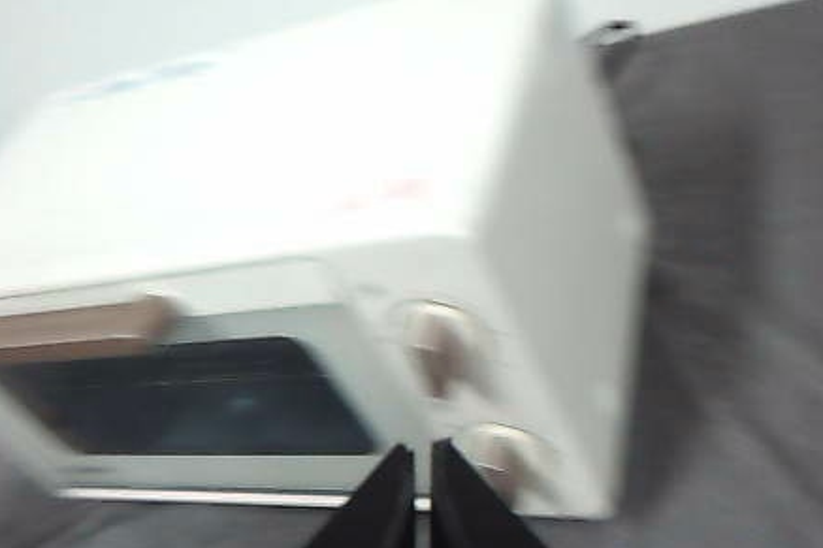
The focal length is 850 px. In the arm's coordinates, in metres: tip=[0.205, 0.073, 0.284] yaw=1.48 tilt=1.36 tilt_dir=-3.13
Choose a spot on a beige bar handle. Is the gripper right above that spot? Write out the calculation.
Beige bar handle: pixel (112, 330)
Going straight down, the gripper lands: below the image
Gap right in the image ≈ -0.169 m
Gap up in the image ≈ 0.188 m
Image right, in the arm's axes = (cos(yaw), sin(yaw)) = (cos(1.48), sin(1.48)) = (0.091, 0.996)
Image up, in the arm's axes = (-sin(yaw), cos(yaw)) = (-0.996, 0.091)
Move = gap right × image right + gap up × image up = -0.169 × (0.091, 0.996) + 0.188 × (-0.996, 0.091) = (-0.203, -0.151) m
New position = tip + move = (0.205, 0.073) + (-0.203, -0.151) = (0.002, -0.078) m
Length of the move = √((-0.203)² + (-0.151)²) = 0.253 m
Lined up (within 0.02 m)? 0.253 ≥ 0.02, so no
